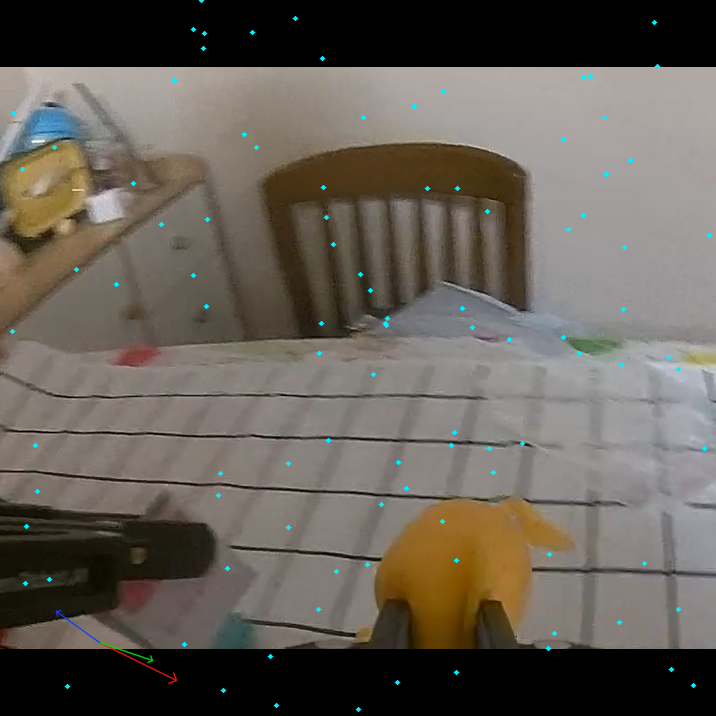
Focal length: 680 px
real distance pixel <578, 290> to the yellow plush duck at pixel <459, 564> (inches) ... 43
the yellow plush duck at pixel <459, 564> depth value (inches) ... 5
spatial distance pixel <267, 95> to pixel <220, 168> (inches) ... 6
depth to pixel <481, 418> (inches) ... 16
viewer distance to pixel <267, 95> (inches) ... 44
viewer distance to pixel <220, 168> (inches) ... 47
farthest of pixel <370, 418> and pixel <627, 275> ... pixel <627, 275>
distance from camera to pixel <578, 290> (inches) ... 45
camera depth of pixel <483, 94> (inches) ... 40
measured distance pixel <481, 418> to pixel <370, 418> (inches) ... 3
